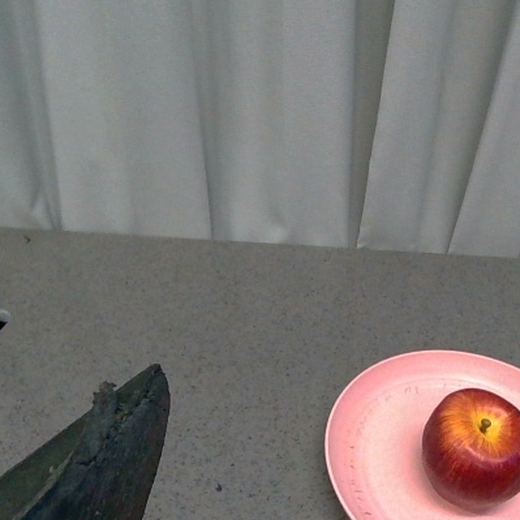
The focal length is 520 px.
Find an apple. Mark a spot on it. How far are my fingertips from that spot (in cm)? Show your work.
Where the fingertips would meet: pixel (385, 383), depth ≈ 10.2 cm
Apple: pixel (477, 454), depth ≈ 34.5 cm
Ahead = object depth − fingertip depth = 34.5 − 10.2 = 24.3 cm
Right of the fingertips ≈ 8.6 cm
Down from the fingertips ≈ 9.1 cm
Total distance = √(ahead² + right² + down²) = √(24.3² + 8.6² + 9.1²) = 27.3 cm
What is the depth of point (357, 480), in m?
0.391
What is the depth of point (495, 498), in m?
0.348
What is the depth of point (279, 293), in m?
0.607
